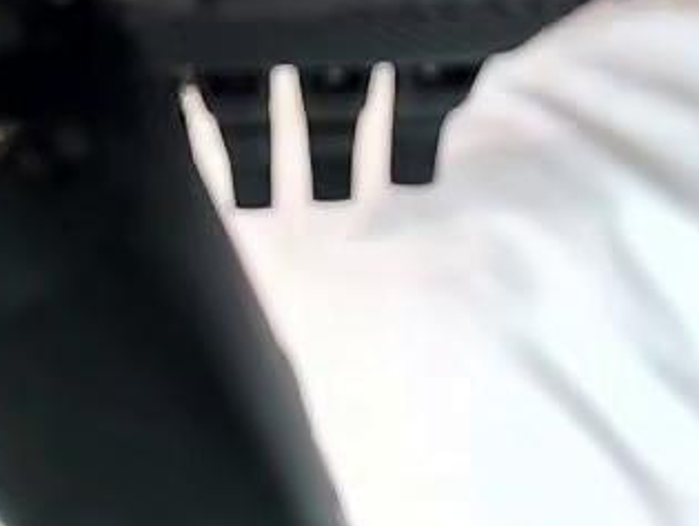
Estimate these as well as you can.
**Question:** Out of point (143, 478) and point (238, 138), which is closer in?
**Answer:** point (143, 478)

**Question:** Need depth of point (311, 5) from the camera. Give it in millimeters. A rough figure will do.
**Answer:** 60 millimetres

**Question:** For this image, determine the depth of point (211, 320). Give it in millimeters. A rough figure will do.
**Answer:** 67 millimetres

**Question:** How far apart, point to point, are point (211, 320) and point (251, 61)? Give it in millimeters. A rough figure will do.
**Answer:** 27 millimetres

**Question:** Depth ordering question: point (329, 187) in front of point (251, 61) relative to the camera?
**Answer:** nope

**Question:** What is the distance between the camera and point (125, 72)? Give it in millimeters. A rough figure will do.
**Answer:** 60 millimetres

